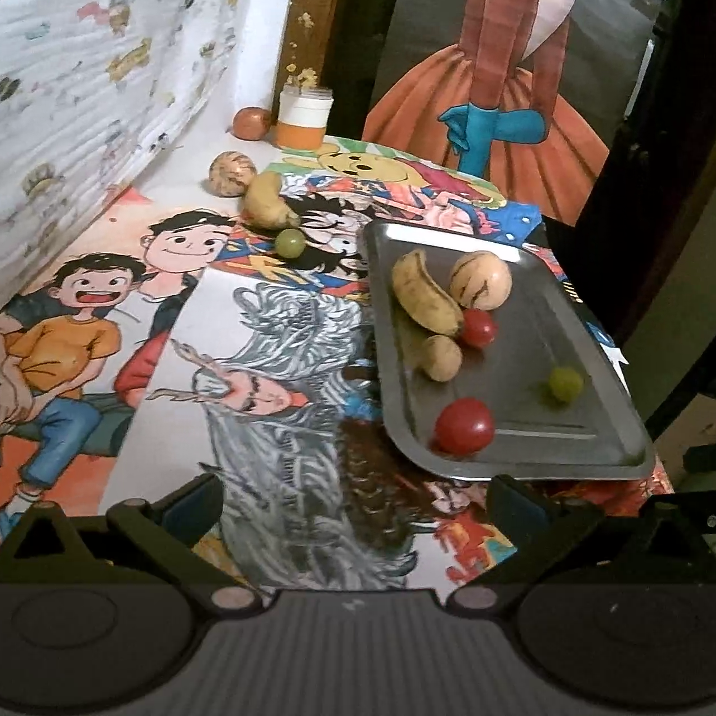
> Suppose you list the objects from nearest to farthest relative to the camera. Is the round tan melon listed later than the brown fruit at <250, 124>?
No
> Suppose the picture is rotated 270 degrees clockwise. Is the striped tan fruit at <231, 174> then in the top or bottom half?
Bottom
> Splitting the picture with one vertical line so the green grape at <565, 382> and the striped tan fruit at <231, 174> land on different sides, which side gets the green grape at <565, 382>: right or left?
Right
> Someone behind the camera is looking at the banana. Which way should they turn their head to see the brown fruit at <250, 124>, left or right?
Left
> If the brown fruit at <250, 124> were moved to exactly where the banana is, would it look smaller in the photo?
No
> If a depth cutoff kept only the closer of the small tan fruit at <441, 358> and the striped tan fruit at <231, 174>, would the small tan fruit at <441, 358> be kept?
Yes
